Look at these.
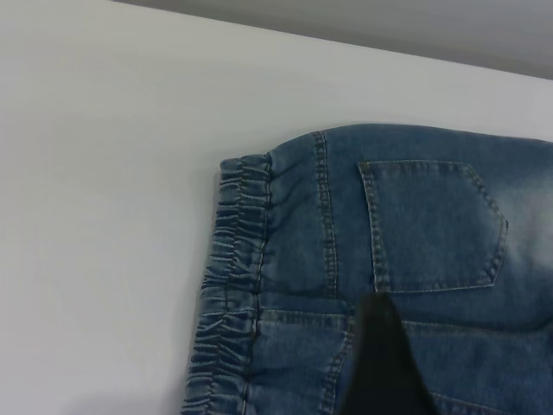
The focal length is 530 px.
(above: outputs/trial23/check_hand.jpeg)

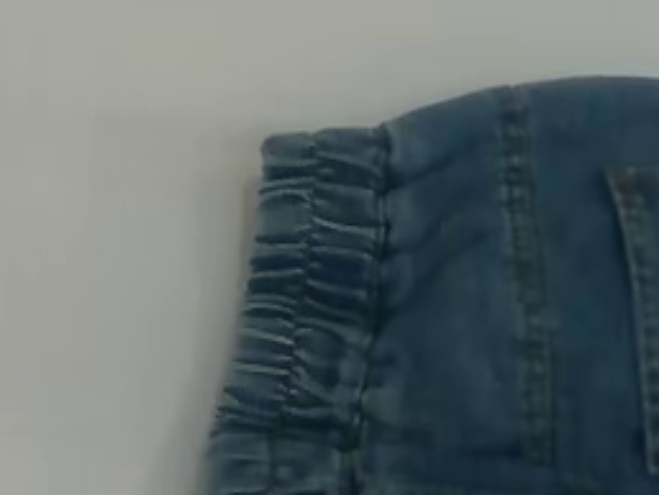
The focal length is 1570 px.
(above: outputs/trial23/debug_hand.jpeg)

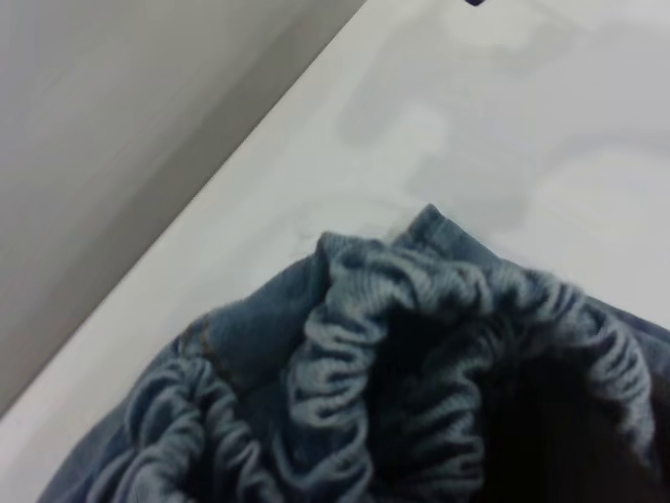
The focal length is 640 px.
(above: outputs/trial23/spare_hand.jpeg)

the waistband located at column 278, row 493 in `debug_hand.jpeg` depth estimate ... 46 centimetres
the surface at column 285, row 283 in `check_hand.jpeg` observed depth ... 41 centimetres
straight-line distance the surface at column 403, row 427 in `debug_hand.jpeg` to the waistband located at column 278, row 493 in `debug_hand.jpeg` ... 5 centimetres
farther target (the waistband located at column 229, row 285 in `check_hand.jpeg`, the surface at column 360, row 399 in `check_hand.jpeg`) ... the waistband located at column 229, row 285 in `check_hand.jpeg`
